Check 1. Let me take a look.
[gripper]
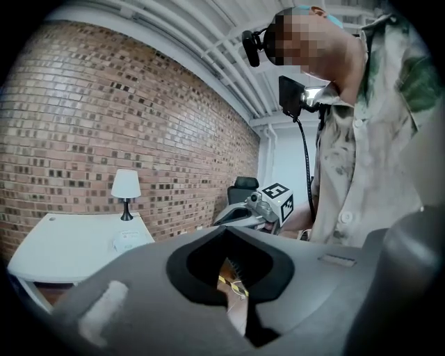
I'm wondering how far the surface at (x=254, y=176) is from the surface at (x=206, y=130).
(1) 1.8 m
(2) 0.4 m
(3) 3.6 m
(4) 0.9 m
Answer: (1)
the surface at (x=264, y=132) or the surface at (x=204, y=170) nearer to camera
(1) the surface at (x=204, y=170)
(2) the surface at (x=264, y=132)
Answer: (1)
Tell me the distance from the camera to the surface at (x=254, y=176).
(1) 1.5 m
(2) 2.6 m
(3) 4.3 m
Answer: (2)
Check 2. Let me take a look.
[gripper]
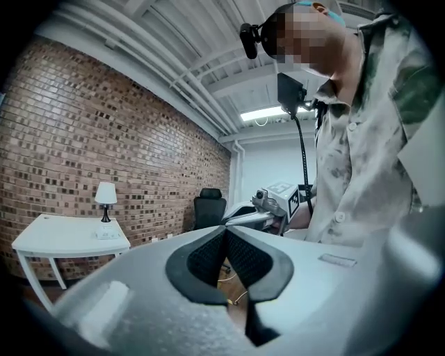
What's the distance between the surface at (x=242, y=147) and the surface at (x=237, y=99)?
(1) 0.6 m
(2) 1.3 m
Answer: (2)
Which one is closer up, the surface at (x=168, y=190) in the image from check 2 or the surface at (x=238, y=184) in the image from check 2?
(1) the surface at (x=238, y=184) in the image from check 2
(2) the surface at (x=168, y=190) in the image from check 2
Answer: (2)
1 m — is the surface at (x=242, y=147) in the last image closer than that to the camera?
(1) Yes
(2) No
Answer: (2)
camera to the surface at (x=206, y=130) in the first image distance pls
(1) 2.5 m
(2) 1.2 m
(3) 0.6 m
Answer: (2)
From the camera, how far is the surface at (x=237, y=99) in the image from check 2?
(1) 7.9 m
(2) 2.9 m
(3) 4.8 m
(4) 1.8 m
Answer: (4)
